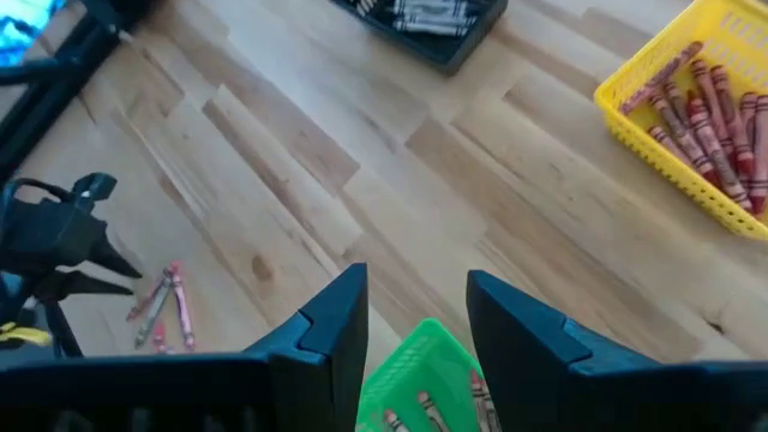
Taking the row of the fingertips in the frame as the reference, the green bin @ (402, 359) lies below it.
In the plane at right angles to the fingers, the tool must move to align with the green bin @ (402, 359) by 0.3 cm left and 15.4 cm down.
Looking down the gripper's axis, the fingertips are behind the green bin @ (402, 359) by 14.8 cm.
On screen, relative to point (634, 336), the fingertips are higher.
